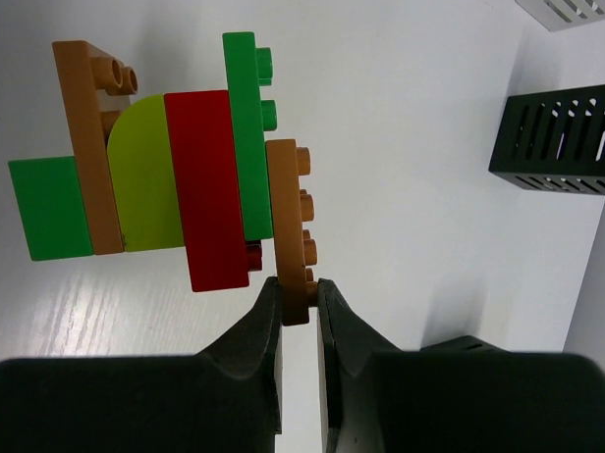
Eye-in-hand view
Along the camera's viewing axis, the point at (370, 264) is 29.7 centimeters out.
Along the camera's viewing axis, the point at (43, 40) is 16.7 centimeters out.
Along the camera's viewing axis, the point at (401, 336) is 33.1 centimeters out.
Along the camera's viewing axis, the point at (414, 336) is 34.2 centimeters out.
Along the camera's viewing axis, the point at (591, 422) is 3.0 centimeters out.
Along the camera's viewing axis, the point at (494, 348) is 35.8 centimeters out.
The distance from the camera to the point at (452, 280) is 35.9 centimeters.
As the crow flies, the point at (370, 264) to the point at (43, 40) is 23.6 centimeters.
